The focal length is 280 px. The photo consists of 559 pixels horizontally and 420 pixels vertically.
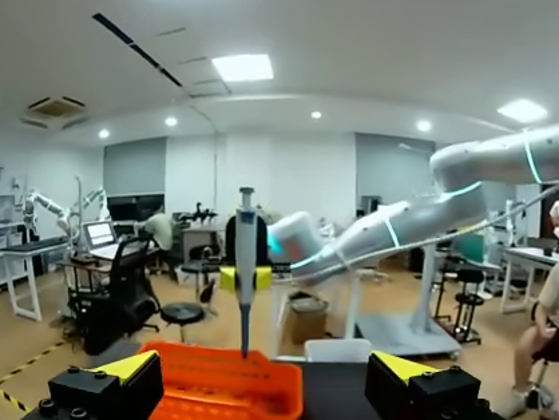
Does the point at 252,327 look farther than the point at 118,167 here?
No

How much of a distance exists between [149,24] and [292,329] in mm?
2781

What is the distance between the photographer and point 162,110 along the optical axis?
12.322 ft

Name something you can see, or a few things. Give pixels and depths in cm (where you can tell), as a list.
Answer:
- pipette (246, 262): 33.8 cm
- bin (222, 401)

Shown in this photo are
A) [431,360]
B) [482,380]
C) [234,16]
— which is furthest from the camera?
[234,16]

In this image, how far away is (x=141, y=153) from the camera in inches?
203.02

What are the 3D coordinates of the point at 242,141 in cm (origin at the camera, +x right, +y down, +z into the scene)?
(-66.3, -129.0, 514.8)

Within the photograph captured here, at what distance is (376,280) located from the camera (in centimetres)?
404.4

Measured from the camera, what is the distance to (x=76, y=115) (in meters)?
3.411

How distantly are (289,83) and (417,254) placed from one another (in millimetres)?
3596

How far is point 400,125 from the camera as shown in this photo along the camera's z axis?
442.0 cm

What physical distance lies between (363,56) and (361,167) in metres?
2.863

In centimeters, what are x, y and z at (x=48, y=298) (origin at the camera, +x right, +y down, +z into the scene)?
(-289.5, 100.3, 256.1)

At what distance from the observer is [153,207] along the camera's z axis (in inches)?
206.40

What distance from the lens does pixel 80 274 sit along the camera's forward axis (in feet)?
5.418

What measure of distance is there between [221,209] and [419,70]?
13.053 ft

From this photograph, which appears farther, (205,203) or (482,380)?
(205,203)

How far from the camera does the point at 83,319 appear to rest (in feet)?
4.444
